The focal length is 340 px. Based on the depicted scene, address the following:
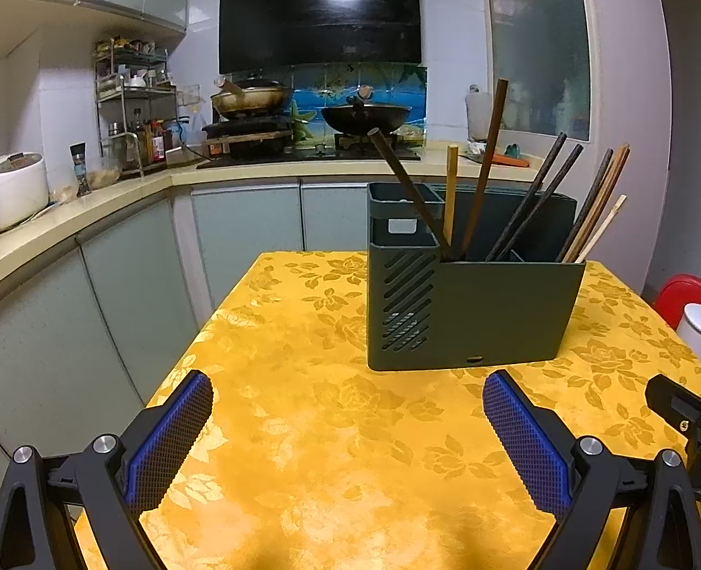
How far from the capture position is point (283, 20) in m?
1.03

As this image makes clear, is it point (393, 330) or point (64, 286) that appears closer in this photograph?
point (393, 330)

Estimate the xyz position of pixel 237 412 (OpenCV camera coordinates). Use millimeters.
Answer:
(-96, 109, 264)

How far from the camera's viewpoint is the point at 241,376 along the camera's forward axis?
0.31 m

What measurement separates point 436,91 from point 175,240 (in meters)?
1.22

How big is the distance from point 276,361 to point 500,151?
1.28 metres

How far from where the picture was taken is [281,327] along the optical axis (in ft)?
1.25

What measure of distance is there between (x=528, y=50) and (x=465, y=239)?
1.10 metres

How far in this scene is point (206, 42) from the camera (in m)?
1.16

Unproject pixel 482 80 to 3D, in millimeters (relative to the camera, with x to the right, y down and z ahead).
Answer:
(597, -913, 1228)

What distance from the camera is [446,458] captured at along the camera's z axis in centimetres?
22.1

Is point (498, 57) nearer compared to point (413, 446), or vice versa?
point (413, 446)

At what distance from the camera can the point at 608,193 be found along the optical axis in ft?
0.83

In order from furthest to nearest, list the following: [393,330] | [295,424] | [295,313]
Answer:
[295,313], [393,330], [295,424]

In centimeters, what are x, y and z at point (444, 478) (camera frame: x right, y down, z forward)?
(6.7, 13.7, 20.5)

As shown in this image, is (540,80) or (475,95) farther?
(475,95)

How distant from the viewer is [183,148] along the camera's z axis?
1.13 metres

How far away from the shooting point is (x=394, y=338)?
11.68 inches

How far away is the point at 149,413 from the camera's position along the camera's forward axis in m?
0.07

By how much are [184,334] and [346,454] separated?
1.05 m

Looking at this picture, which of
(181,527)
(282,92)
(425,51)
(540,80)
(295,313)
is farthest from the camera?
(425,51)

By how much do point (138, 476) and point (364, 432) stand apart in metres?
0.21

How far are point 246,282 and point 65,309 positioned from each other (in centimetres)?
45.9
